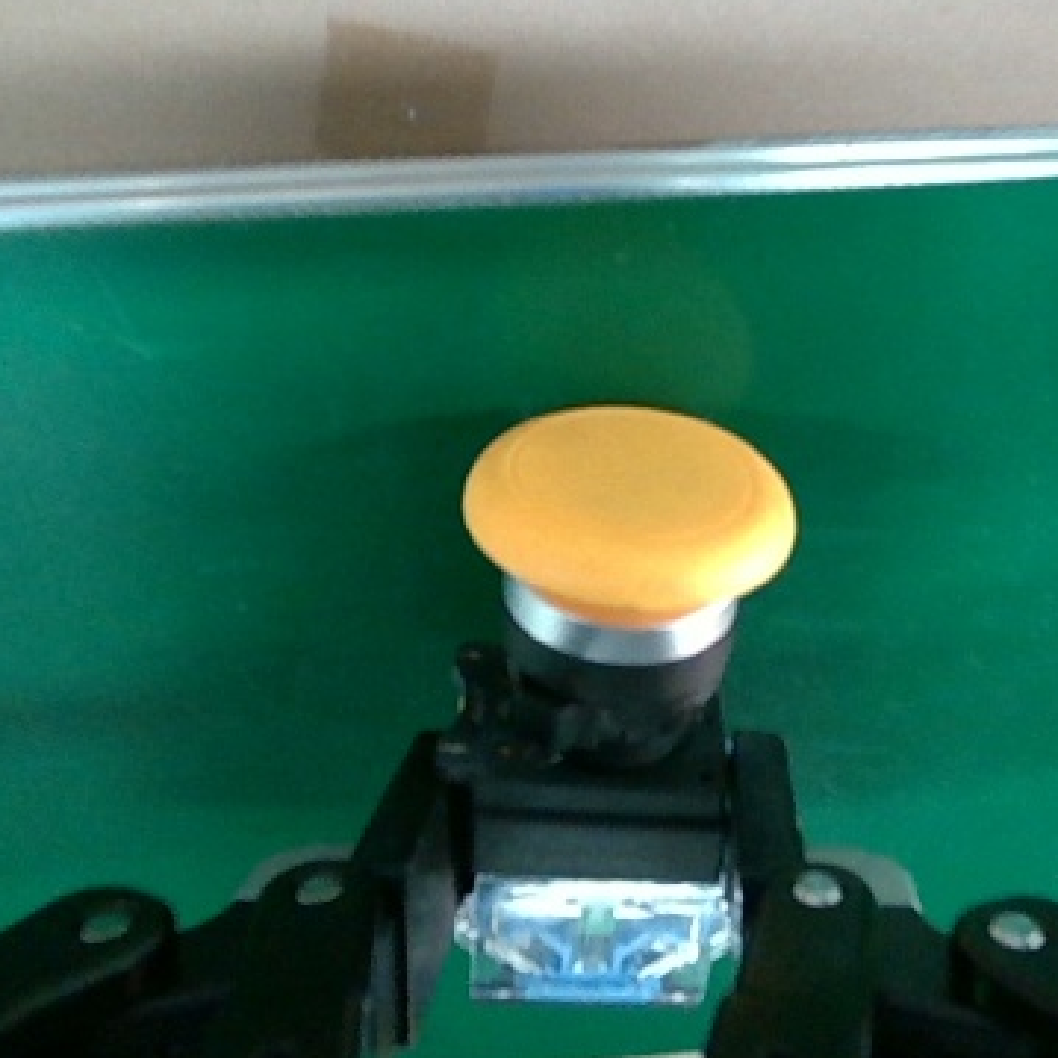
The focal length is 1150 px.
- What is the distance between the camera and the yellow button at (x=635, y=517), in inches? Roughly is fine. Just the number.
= 5
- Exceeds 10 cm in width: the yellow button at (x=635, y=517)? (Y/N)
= N
